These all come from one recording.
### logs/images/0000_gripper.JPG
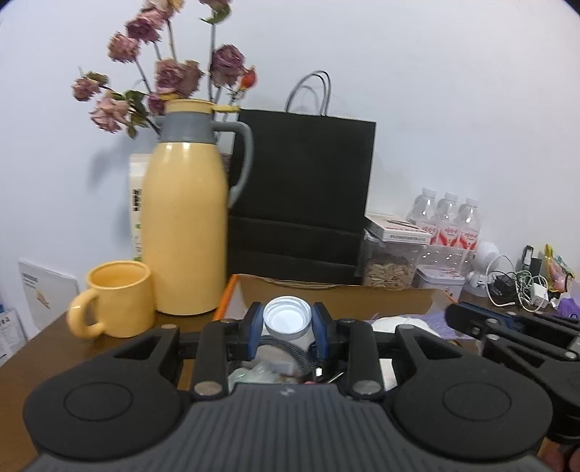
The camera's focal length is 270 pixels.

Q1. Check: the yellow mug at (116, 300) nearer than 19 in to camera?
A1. Yes.

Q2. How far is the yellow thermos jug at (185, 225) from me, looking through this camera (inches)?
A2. About 13.5 in.

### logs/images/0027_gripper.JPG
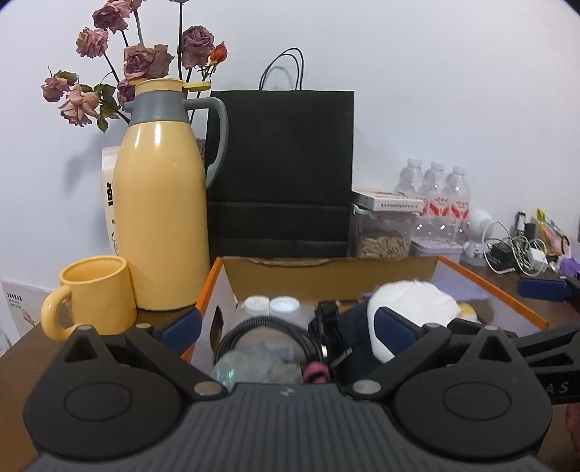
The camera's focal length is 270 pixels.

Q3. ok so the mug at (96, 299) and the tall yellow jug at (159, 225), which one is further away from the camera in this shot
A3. The tall yellow jug.

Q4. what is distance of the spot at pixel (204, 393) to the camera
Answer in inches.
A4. About 2.2 in.

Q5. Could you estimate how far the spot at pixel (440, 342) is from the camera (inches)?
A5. About 3.1 in.

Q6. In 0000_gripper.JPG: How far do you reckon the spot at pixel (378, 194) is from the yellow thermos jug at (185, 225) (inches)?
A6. About 16.2 in.

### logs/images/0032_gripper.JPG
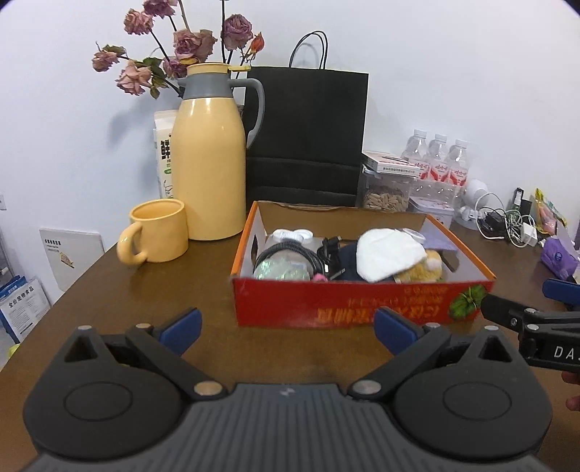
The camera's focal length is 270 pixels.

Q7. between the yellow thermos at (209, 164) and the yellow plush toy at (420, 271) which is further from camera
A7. The yellow thermos.

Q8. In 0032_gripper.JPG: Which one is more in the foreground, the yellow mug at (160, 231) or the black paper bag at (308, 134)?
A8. The yellow mug.

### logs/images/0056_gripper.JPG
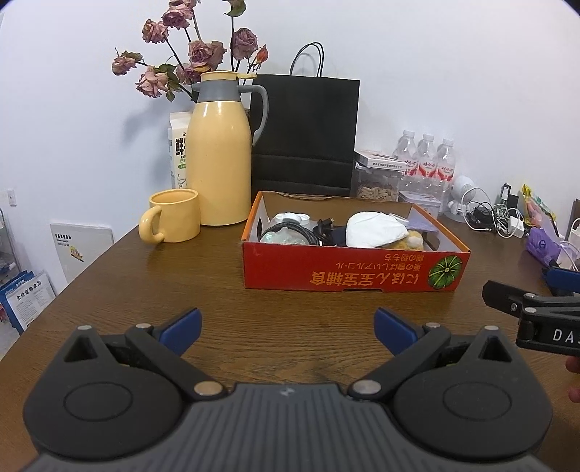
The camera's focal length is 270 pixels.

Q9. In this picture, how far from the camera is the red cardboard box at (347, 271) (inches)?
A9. About 13.3 in.

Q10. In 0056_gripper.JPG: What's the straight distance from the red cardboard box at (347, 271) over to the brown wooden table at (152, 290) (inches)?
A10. About 10.4 in.

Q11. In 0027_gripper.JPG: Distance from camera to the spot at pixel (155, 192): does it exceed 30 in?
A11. No.

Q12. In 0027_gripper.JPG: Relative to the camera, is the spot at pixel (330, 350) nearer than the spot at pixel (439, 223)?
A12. Yes.

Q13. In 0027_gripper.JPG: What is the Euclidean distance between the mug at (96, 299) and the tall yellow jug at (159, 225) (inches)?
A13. About 4.7 in.

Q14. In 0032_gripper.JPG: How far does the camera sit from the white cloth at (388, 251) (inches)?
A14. About 13.1 in.

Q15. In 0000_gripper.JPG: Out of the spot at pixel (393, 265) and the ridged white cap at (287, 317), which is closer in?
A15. The ridged white cap at (287, 317).

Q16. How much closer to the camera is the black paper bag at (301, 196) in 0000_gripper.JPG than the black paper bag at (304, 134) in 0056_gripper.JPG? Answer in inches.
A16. 4.7 in.

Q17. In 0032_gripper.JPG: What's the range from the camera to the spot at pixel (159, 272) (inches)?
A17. About 14.8 in.

